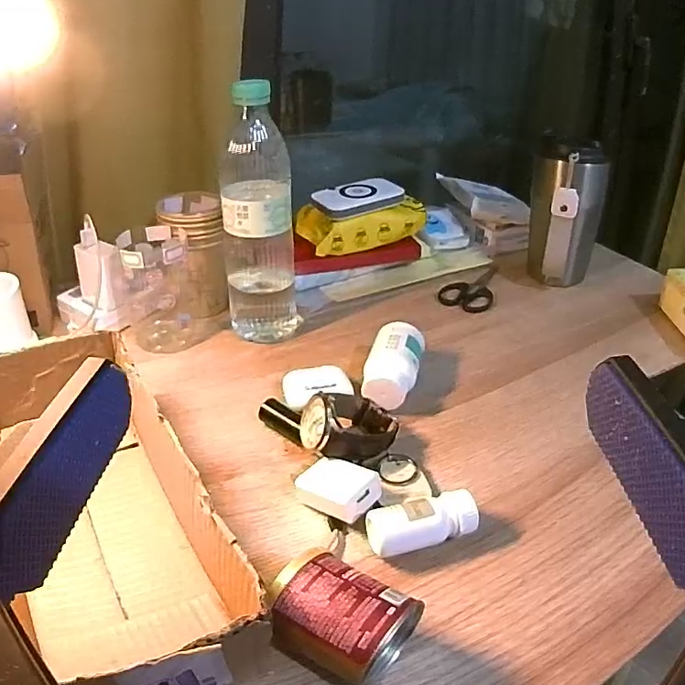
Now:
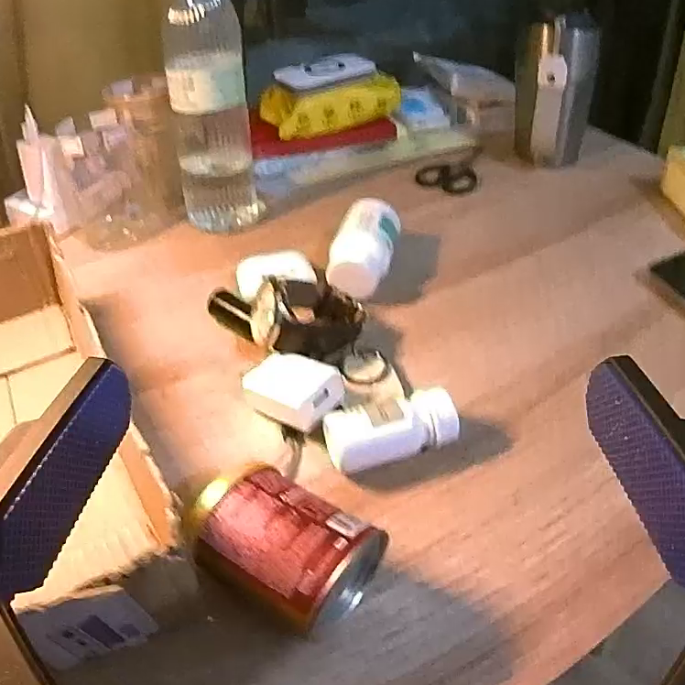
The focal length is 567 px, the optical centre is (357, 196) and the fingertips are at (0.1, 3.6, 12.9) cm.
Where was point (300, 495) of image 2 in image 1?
[356, 574]
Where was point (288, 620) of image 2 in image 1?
[344, 672]
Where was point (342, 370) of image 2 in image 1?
[379, 473]
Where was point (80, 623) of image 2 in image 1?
[176, 675]
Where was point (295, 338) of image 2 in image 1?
[340, 445]
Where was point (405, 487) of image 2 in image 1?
[432, 570]
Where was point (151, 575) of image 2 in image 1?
[241, 636]
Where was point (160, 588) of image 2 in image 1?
[243, 647]
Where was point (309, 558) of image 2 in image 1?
[366, 622]
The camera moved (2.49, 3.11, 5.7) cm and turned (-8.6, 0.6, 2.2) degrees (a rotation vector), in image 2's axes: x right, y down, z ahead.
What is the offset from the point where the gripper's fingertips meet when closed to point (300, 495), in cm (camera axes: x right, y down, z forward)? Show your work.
Same point in image 1: (356, 574)
Lens distortion: too large to triangulate
Estimated depth ≈ 19.2 cm
Right of the camera ≈ -2.2 cm
Down from the camera ≈ 11.3 cm
From the fingertips = (right, down, depth) - fingertips = (-2.2, 11.3, 19.2) - (0.1, 3.6, 12.9) = (-2.3, 7.7, 6.3) cm
Between the fingers? no
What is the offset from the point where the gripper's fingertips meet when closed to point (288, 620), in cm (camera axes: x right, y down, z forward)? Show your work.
Same point in image 1: (344, 672)
Lens distortion: too large to triangulate
Estimated depth ≈ 15.8 cm
Right of the camera ≈ -2.4 cm
Down from the camera ≈ 15.0 cm
From the fingertips = (right, down, depth) - fingertips = (-2.4, 15.0, 15.8) - (0.1, 3.6, 12.9) = (-2.5, 11.4, 2.9) cm
Between the fingers? no
